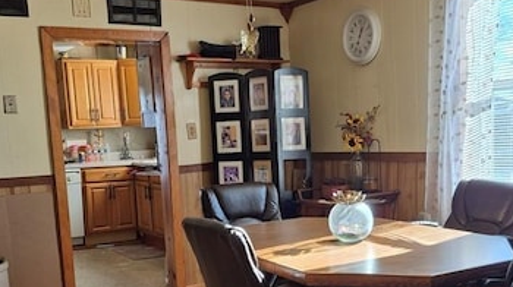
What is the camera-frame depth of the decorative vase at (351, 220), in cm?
292.2
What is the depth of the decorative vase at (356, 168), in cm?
464.5
